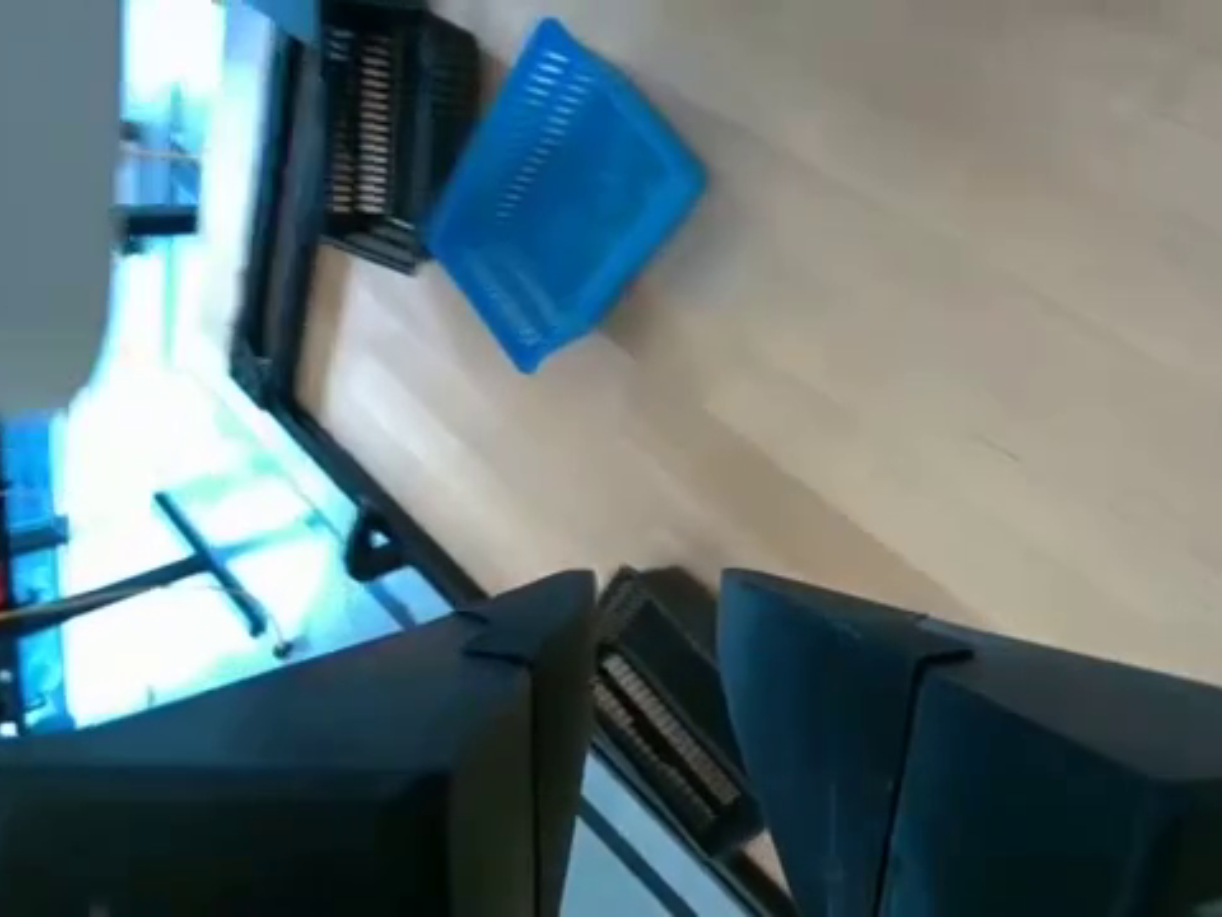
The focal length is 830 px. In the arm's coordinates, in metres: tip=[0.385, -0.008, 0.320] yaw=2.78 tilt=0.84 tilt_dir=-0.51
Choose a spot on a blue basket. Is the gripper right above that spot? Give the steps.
Blue basket: at (574, 187)
Going straight down, the gripper lands at: (1217, 390)
Error right in the picture ≈ -0.325 m
Error up in the picture ≈ 0.092 m
Picture right, in the arm's axes = (cos(yaw), sin(yaw)) = (cos(2.78), sin(2.78)) = (-0.935, 0.354)
Picture up, in the arm's axes = (-sin(yaw), cos(yaw)) = (-0.354, -0.935)
Move = error right * picture right + error up * picture up = -0.325 * (-0.935, 0.354) + 0.092 * (-0.354, -0.935) = (0.271, -0.201) m
Target = tip + move = (0.385, -0.008) + (0.271, -0.201) = (0.656, -0.209) m
Length of the move = sqrt(0.271^2 + (-0.201)^2) = 0.337 m
Lined up (within 0.02 m)? 0.337 >= 0.02, so no
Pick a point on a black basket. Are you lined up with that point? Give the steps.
Black basket: at (660, 696)
Going straight down, the gripper lands at: (1217, 390)
Error right in the picture ≈ -0.260 m
Error up in the picture ≈ -0.225 m
Picture right, in the arm's axes = (cos(yaw), sin(yaw)) = (cos(2.78), sin(2.78)) = (-0.935, 0.354)
Picture up, in the arm's axes = (-sin(yaw), cos(yaw)) = (-0.354, -0.935)
Move = error right * picture right + error up * picture up = -0.260 * (-0.935, 0.354) + (-0.225) * (-0.354, -0.935) = (0.323, 0.118) m
Target = tip + move = (0.385, -0.008) + (0.323, 0.118) = (0.708, 0.110) m
Length of the move = sqrt(0.323^2 + 0.118^2) = 0.344 m
Lined up (within 0.02 m)? 0.344 >= 0.02, so no
